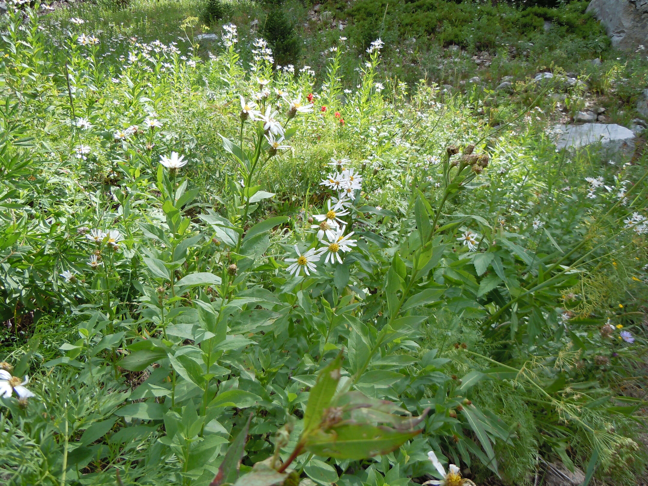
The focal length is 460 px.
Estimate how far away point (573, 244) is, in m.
0.700
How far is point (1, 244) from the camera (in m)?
0.552
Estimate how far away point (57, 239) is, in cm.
60.4
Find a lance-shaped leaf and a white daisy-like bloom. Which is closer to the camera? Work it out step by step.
Lance-shaped leaf: pixel (357, 440), depth ≈ 28.3 cm
White daisy-like bloom: pixel (337, 245), depth ≈ 57.1 cm
Depths: 28.3 < 57.1
Closer to the camera: lance-shaped leaf
